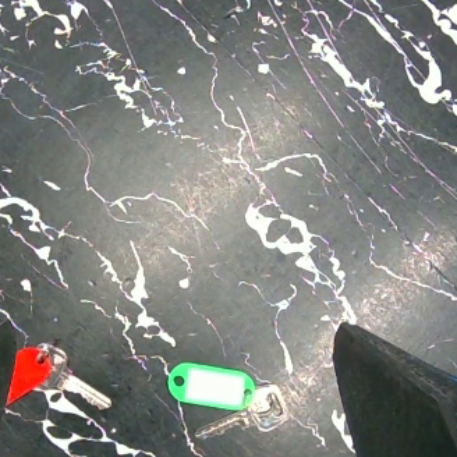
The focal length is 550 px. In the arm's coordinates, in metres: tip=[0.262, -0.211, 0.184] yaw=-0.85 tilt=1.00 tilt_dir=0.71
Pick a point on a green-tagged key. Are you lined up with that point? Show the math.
Green-tagged key: at (195, 383)
Spot straight below the gripper: (170, 338)
Error right in the picture ~ 0.014 m
Error up in the picture ~ -0.025 m
Picture right, in the arm's axes = (cos(yaw), sin(yaw)) = (cos(-0.85), sin(-0.85)) = (0.660, -0.751)
Picture up, in the arm's axes = (-sin(yaw), cos(yaw)) = (0.751, 0.660)
Move = error right * picture right + error up * picture up = 0.014 * (0.660, -0.751) + (-0.025) * (0.751, 0.660) = (-0.010, -0.027) m
Goal = tip + move = (0.262, -0.211) + (-0.010, -0.027) = (0.252, -0.238) m
Length of the move = sqrt((-0.010)**2 + (-0.027)**2) = 0.029 m
Lined up (within 0.02 m)? 0.029 >= 0.02, so no
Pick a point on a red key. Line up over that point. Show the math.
Red key: at (31, 372)
Spot straight below the gripper: (170, 338)
Error right in the picture ~ -0.078 m
Error up in the picture ~ -0.019 m
Picture right, in the arm's axes = (cos(yaw), sin(yaw)) = (cos(-0.85), sin(-0.85)) = (0.660, -0.751)
Picture up, in the arm's axes = (-sin(yaw), cos(yaw)) = (0.751, 0.660)
Move = error right * picture right + error up * picture up = -0.078 * (0.660, -0.751) + (-0.019) * (0.751, 0.660) = (-0.066, 0.046) m
Goal = tip + move = (0.262, -0.211) + (-0.066, 0.046) = (0.196, -0.165) m
Length of the move = sqrt((-0.066)**2 + 0.046**2) = 0.080 m
Already lined up (within 0.02 m)? 0.080 >= 0.02, so no
